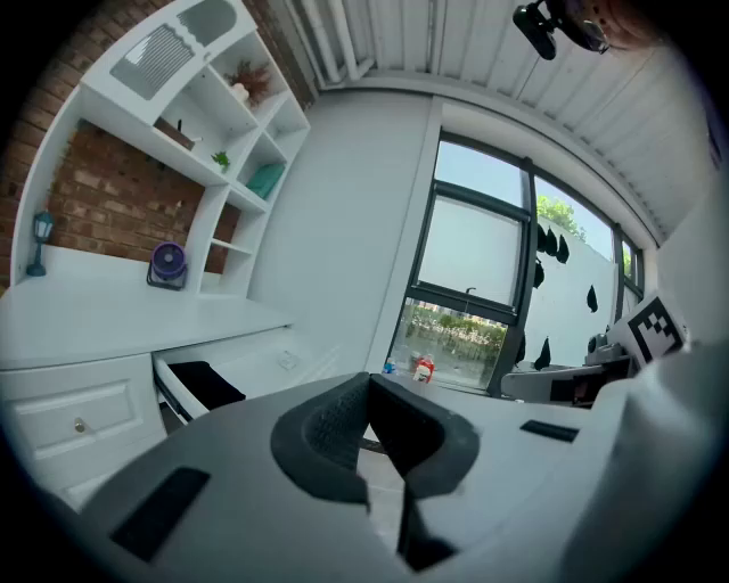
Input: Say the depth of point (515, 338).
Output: The camera is 1.024 metres from point (515, 338).
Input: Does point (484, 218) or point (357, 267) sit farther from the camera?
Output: Point (484, 218) is further away.
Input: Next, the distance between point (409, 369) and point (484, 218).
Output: It's about 1.324 metres.
